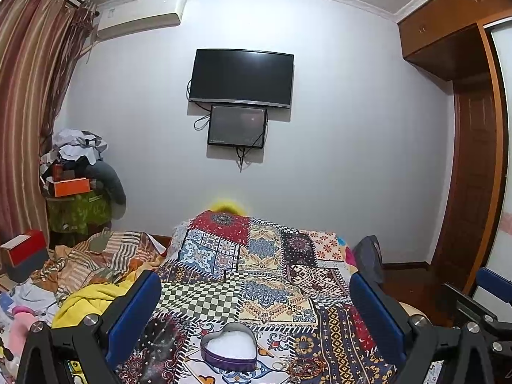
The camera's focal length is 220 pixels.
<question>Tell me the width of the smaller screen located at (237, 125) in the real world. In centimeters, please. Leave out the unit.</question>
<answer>38.3</answer>
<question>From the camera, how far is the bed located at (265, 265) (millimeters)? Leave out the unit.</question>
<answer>804</answer>
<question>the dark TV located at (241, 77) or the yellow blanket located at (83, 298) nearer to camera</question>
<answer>yellow blanket</answer>
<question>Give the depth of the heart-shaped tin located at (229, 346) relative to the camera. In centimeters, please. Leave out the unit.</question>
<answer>33.9</answer>
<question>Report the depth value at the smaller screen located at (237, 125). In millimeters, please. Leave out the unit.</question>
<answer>1476</answer>
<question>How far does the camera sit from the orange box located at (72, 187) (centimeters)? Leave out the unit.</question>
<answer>114.0</answer>
